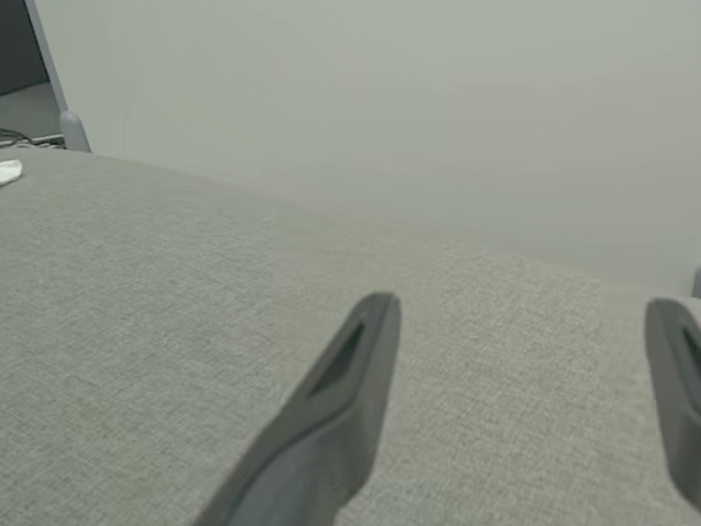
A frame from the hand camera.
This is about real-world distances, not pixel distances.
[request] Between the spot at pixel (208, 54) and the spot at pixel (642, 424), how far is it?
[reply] Around 29.4 inches, point to point.
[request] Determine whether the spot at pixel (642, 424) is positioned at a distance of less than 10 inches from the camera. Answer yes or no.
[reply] yes
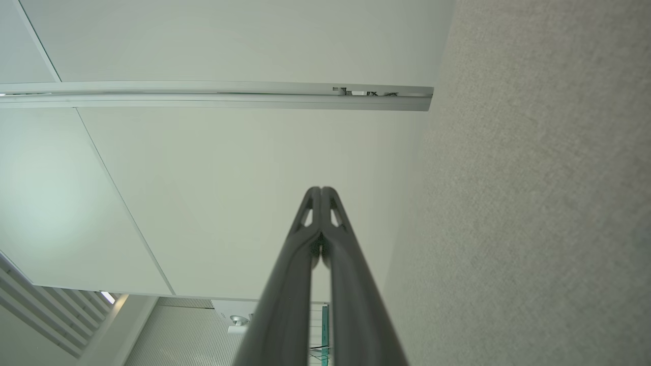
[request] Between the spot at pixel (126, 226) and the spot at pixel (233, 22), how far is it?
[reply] Around 35.7 inches, point to point.
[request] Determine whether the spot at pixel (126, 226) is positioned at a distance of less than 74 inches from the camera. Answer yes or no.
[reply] yes
